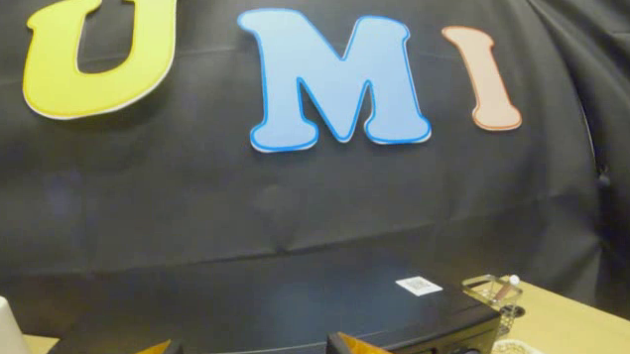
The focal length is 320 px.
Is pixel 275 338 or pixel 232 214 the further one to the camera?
pixel 232 214

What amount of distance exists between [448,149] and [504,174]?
19.4 centimetres

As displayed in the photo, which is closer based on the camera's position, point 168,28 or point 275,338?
point 275,338

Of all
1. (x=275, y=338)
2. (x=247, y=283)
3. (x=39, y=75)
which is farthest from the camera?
(x=39, y=75)

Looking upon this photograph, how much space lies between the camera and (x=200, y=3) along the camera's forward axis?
0.511m

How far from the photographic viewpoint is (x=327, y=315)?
227 millimetres

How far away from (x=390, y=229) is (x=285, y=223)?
19.9cm

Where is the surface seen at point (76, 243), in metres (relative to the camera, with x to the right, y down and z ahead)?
(-0.392, 0.122, 0.408)

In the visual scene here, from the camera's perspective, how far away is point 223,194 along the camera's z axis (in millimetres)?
494

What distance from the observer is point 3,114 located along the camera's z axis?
1.179ft

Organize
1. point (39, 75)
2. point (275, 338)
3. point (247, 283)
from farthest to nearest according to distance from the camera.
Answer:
point (39, 75), point (247, 283), point (275, 338)

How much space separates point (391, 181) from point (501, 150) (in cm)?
34.7

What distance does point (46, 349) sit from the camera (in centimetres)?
33.5

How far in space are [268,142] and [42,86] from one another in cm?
43.6

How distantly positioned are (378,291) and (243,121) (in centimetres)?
37.4

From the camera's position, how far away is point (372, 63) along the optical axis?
597mm

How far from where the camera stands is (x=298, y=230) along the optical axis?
1.717ft

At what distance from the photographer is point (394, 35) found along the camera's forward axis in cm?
62.7

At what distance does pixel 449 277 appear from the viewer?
608 millimetres

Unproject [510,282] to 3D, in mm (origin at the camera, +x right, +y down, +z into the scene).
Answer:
(276, 148, 351)

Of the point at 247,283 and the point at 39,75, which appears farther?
the point at 39,75

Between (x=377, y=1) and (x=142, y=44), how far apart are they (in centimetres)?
52.6

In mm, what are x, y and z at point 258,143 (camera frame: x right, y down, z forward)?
(-92, -64, 515)
